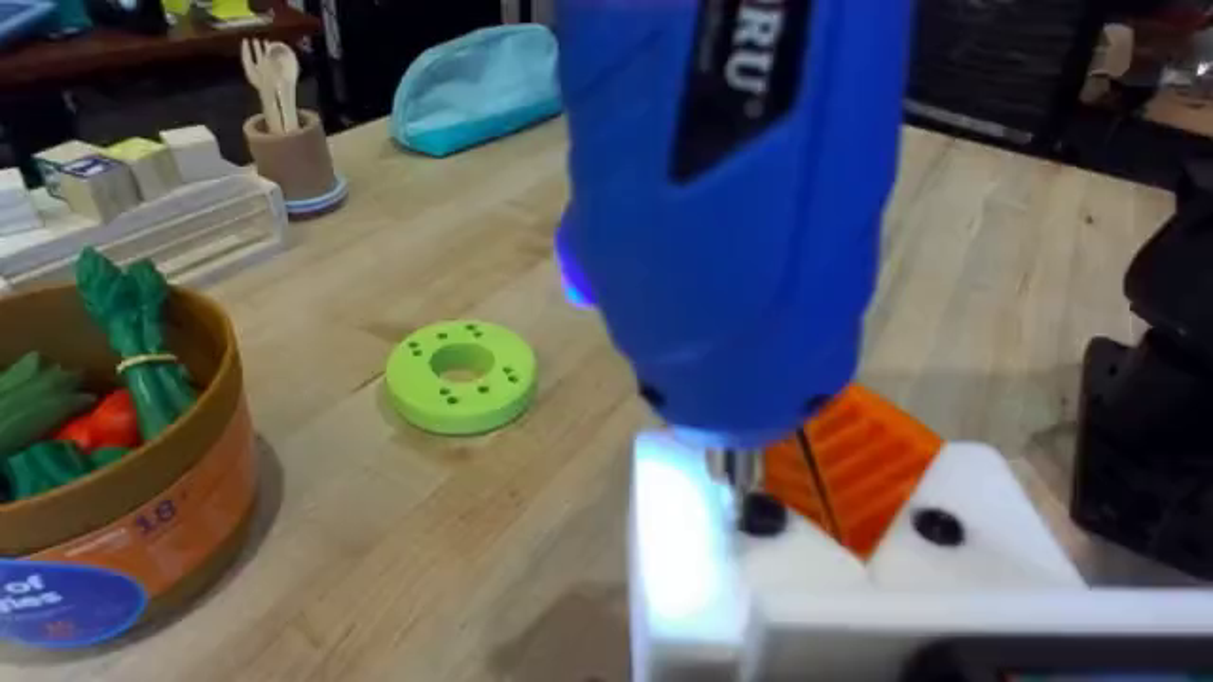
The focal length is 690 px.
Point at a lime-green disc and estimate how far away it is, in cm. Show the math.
Pixel: (461, 362)
Opposite edges: (387, 377), (535, 377)
Span in the image = 535 - 387 = 148 px
Actual span ≈ 8.5 cm
Depth = focal length * actual span / span in the image = 690 * 8.5 / 148 = 39.6 cm
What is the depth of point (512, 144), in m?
0.726
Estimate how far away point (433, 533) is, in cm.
33.8
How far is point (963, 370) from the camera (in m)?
0.475
